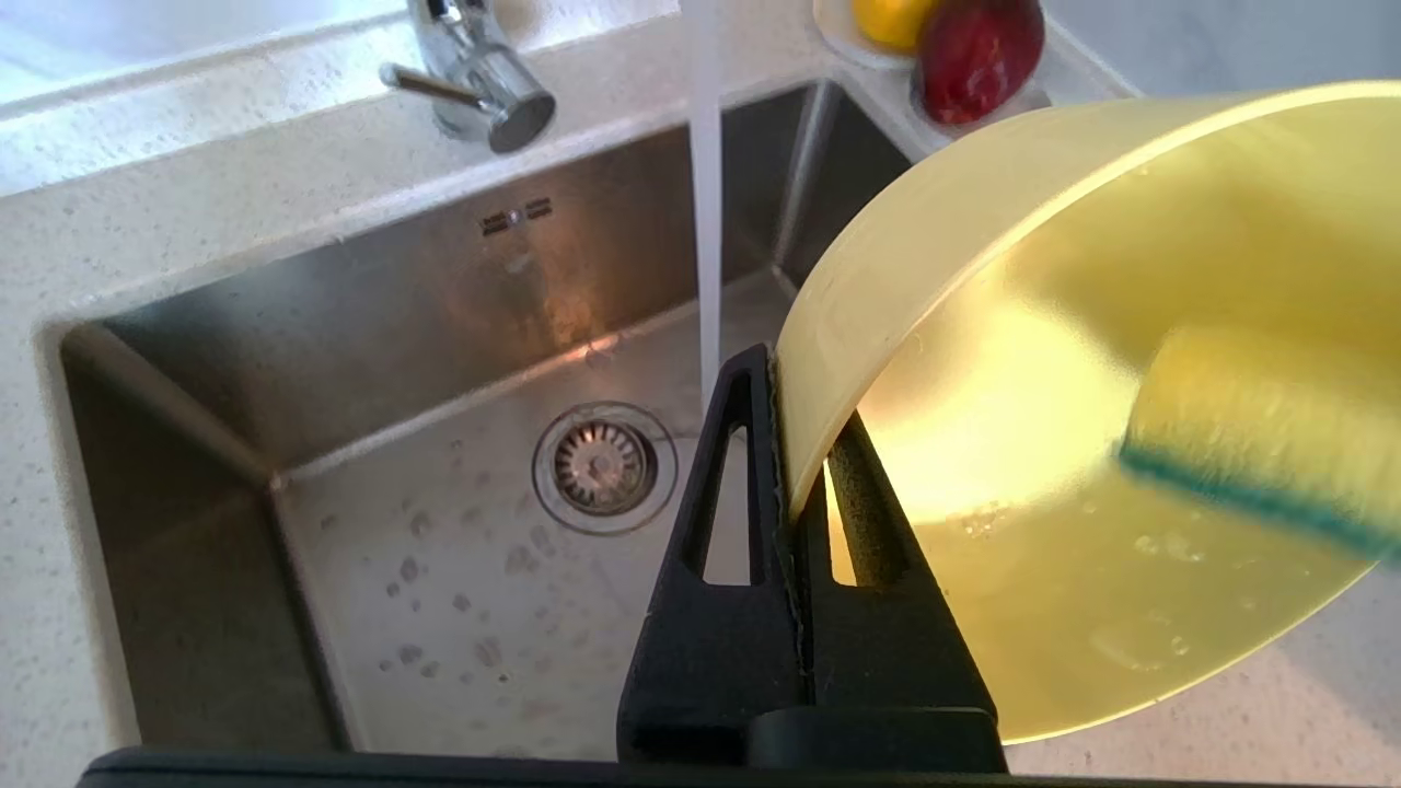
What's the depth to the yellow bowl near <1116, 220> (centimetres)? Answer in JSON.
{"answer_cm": 16.4}
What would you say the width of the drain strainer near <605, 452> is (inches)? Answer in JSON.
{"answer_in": 4.8}
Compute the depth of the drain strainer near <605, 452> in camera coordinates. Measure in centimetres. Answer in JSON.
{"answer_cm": 61.2}
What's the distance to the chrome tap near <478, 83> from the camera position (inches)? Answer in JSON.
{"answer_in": 15.9}
